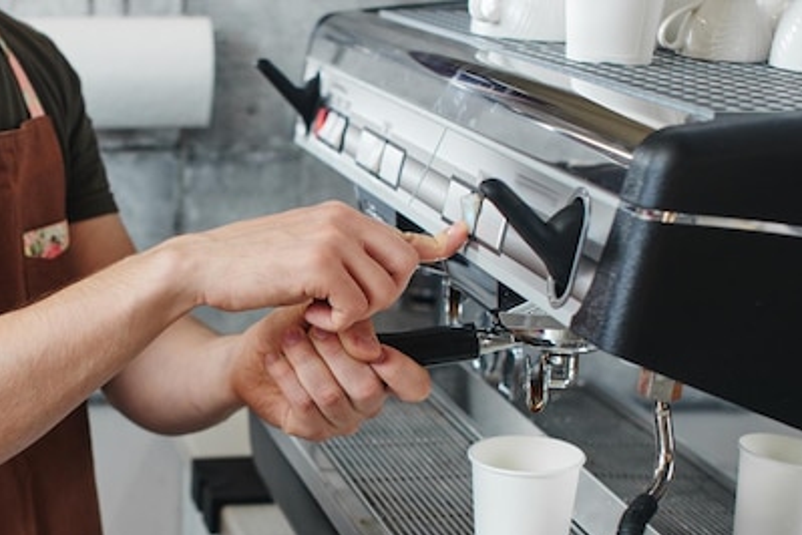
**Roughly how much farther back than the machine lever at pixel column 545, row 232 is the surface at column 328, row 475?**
0.44 metres.

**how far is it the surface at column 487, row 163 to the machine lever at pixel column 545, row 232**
0.14 metres.

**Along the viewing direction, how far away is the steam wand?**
1.36 metres.

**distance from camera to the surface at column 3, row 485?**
1.55 metres.

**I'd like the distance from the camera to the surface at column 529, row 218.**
1.26 metres.

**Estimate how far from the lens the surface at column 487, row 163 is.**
1.37 metres.

